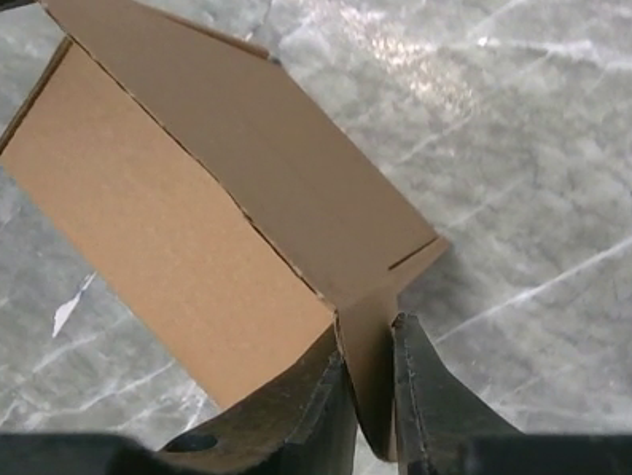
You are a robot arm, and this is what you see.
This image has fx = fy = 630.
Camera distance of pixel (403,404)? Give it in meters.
About 0.090 meters

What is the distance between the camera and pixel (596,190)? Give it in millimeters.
About 237 millimeters

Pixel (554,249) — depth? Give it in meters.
About 0.243 meters

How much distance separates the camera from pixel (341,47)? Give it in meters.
About 0.265 meters

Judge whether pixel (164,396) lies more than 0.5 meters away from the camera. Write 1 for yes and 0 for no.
0

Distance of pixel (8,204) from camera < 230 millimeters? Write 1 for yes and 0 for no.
0

